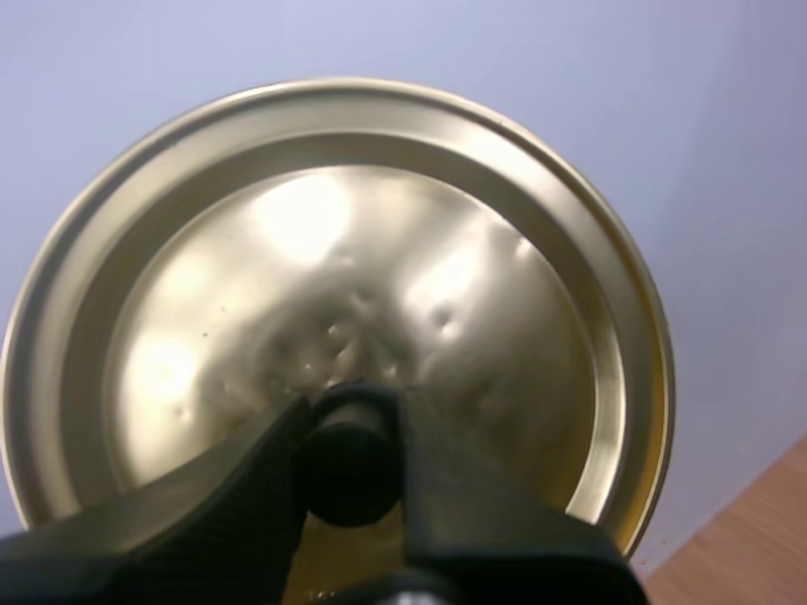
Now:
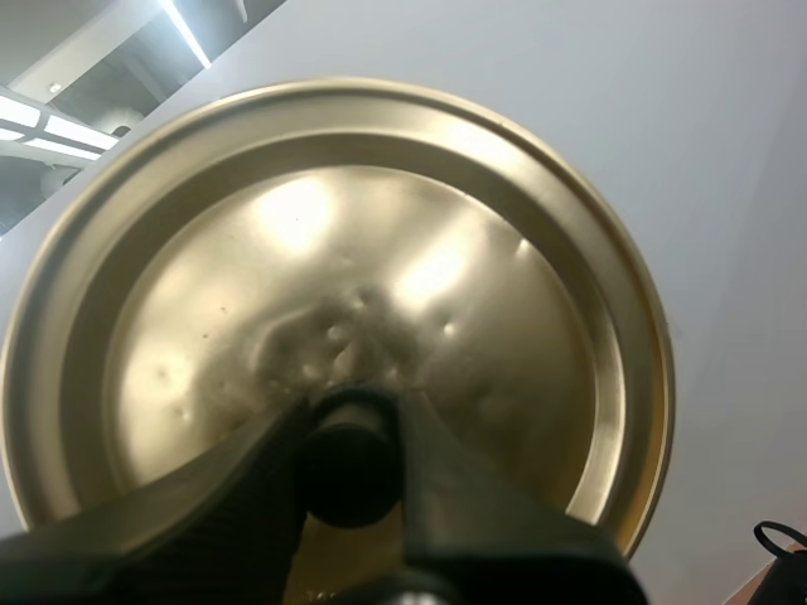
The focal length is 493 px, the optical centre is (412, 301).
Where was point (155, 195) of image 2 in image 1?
moved
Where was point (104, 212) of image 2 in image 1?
moved
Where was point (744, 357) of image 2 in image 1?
[677, 290]
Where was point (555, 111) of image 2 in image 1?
out of view
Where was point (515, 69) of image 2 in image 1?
out of view
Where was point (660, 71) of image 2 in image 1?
out of view
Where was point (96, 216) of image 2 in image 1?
moved
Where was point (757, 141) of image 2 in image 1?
[705, 36]
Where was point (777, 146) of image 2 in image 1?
[726, 45]
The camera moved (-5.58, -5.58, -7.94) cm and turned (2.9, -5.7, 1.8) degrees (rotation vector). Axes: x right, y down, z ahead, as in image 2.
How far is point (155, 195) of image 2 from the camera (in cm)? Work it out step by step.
Match in image 1: it moved, so can't triangulate
Depth ~ 15.2 cm
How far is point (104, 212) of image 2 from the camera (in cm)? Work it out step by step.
Match in image 1: it moved, so can't triangulate
Depth ~ 14.9 cm
